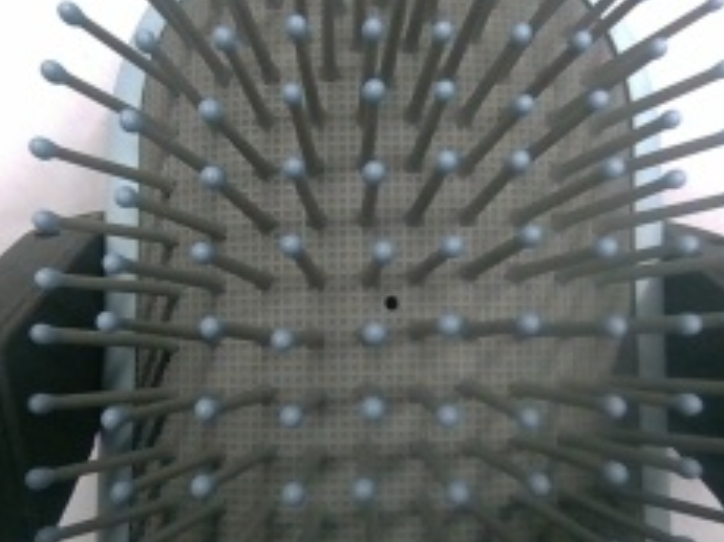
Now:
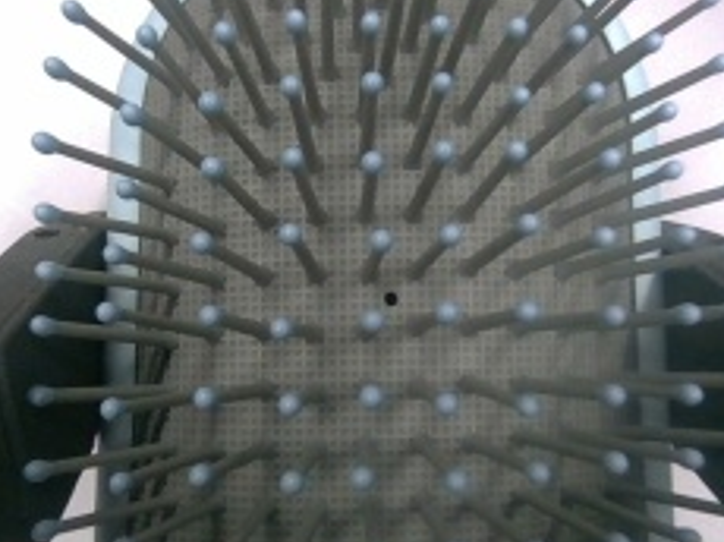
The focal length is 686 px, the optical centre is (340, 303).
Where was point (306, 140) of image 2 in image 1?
moved
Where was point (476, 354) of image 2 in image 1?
moved
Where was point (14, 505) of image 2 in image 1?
on the gripper
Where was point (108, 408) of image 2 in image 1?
on the gripper
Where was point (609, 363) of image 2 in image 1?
moved
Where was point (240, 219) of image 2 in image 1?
moved
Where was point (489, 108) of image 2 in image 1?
moved
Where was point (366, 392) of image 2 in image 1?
moved
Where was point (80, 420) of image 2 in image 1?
on the gripper
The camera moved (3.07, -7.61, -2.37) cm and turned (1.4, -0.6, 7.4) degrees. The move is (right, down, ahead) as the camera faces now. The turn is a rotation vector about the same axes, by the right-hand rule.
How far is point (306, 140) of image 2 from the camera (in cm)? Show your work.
Same point in image 1: it moved, so can't triangulate
Estimated depth ~ 8.9 cm
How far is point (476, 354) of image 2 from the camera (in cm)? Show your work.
Same point in image 1: it moved, so can't triangulate
Estimated depth ~ 9.0 cm
